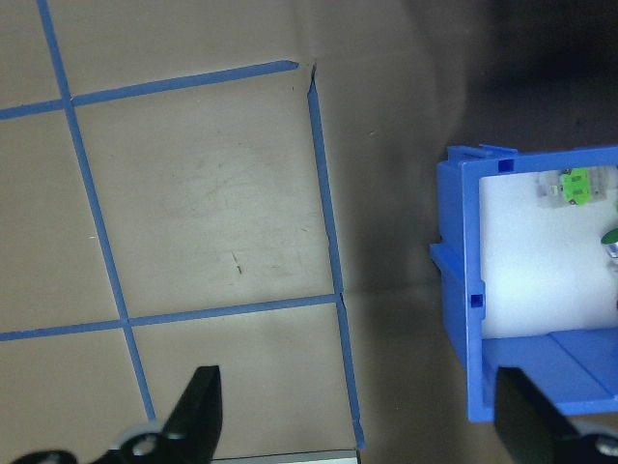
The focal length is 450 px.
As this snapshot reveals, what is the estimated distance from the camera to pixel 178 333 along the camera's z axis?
494 millimetres

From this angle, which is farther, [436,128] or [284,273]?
[284,273]

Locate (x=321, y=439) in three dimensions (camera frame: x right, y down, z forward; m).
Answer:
(0.009, 0.238, 0.515)

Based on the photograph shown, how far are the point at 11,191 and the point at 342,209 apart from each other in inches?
13.60

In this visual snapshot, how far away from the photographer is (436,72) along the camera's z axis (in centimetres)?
41.0

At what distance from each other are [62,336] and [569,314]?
1.774 feet

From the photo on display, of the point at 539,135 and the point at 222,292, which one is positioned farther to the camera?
the point at 222,292

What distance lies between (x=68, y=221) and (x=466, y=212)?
398mm

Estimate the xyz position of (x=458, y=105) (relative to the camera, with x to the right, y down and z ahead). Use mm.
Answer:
(135, -118, 416)

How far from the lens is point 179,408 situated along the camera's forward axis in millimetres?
116

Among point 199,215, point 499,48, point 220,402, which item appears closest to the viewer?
point 220,402

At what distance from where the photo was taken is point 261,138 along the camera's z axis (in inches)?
17.13

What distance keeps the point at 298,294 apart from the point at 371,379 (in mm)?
126

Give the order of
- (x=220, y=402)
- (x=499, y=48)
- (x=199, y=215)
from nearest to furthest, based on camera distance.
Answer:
(x=220, y=402) → (x=499, y=48) → (x=199, y=215)

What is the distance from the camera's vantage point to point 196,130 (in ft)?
1.434

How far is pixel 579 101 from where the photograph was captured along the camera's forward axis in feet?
1.339

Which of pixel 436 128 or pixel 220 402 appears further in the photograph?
pixel 436 128

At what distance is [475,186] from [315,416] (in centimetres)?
33.4

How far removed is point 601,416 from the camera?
1.567 ft

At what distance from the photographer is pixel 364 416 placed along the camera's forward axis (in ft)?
1.652

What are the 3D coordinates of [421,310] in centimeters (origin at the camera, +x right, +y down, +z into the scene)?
(11.4, 8.2, 46.8)

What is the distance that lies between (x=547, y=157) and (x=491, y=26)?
0.548 feet

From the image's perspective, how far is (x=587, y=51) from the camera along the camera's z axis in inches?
15.66
